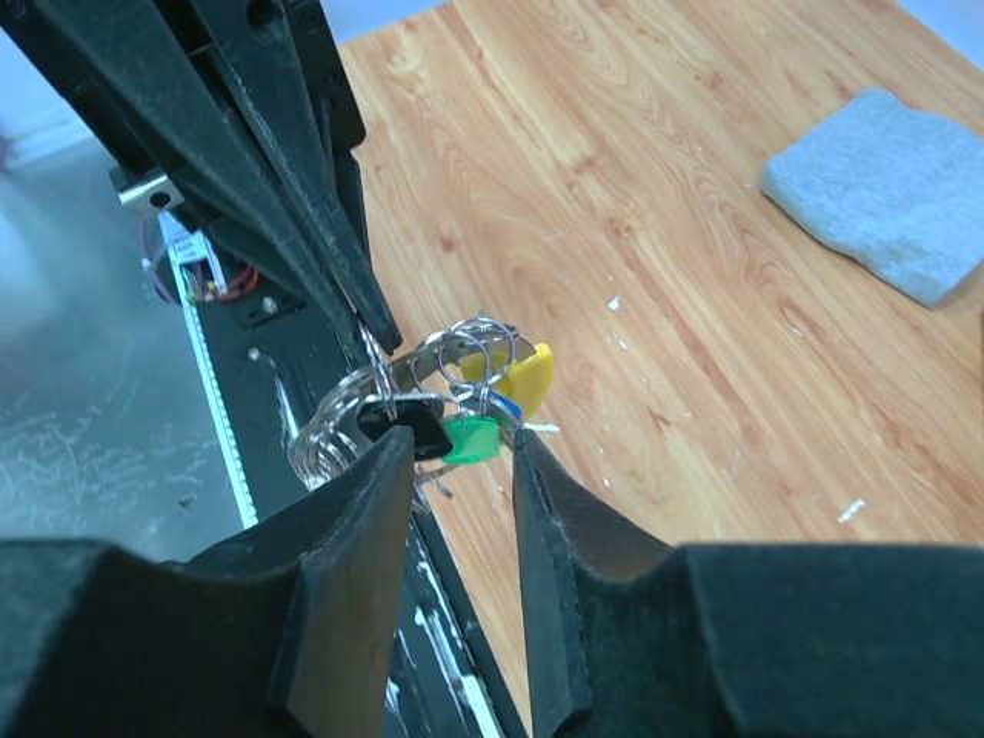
whats the distance gripper tips -> the yellow key at (x=528, y=380)
Use a full sentence.

The Euclidean distance from the gripper fingertips to the yellow key at (x=528, y=380) is 5.0 cm.

Verify: TCP axis passes within 1 cm of the green key at (x=472, y=437). Answer yes or no.

No.

